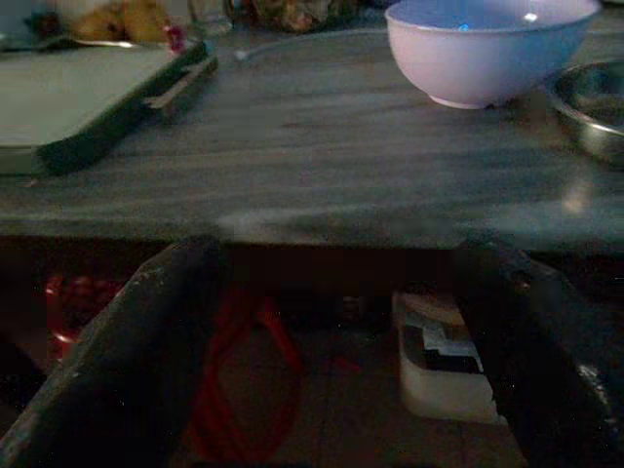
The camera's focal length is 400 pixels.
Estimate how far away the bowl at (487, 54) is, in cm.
24.0
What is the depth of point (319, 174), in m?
0.221
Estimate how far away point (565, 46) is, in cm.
22.5
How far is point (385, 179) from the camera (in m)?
0.211
